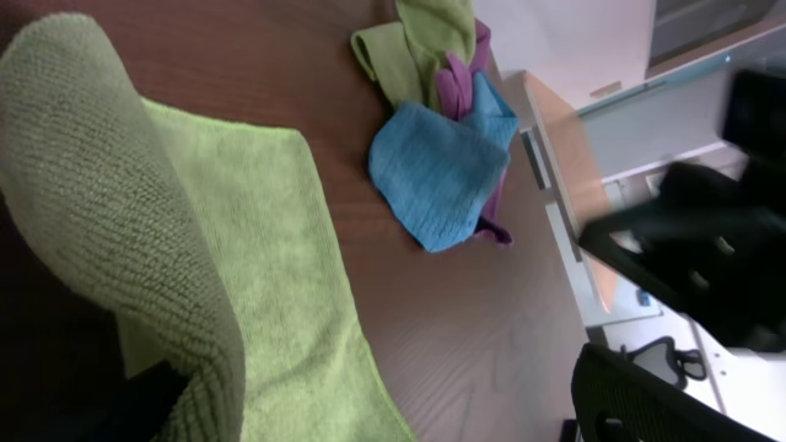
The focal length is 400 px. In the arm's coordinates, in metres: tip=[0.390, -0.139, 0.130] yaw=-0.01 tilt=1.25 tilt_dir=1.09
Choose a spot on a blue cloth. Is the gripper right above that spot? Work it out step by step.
Blue cloth: at (437, 157)
Going straight down, the gripper lands at: (119, 402)
Error right in the picture ≈ 0.214 m
Error up in the picture ≈ 0.265 m
Picture right, in the arm's axes = (cos(yaw), sin(yaw)) = (cos(-0.01), sin(-0.01)) = (1.000, -0.010)
Picture up, in the arm's axes = (-sin(yaw), cos(yaw)) = (0.010, 1.000)
Move = error right * picture right + error up * picture up = 0.214 * (1.000, -0.010) + 0.265 * (0.010, 1.000) = (0.217, 0.263) m
Target = tip + move = (0.390, -0.139) + (0.217, 0.263) = (0.607, 0.124) m
Length of the move = sqrt(0.217^2 + 0.263^2) = 0.341 m
Lined up (within 0.02 m)? 0.341 >= 0.02, so no
